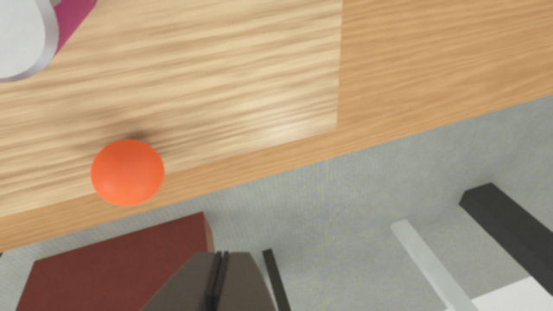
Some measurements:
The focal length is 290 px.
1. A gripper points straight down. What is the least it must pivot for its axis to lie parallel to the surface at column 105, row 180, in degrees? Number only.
52
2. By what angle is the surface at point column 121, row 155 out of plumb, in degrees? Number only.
21
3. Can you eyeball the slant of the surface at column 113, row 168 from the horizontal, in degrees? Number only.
51
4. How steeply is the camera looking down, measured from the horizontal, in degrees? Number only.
48
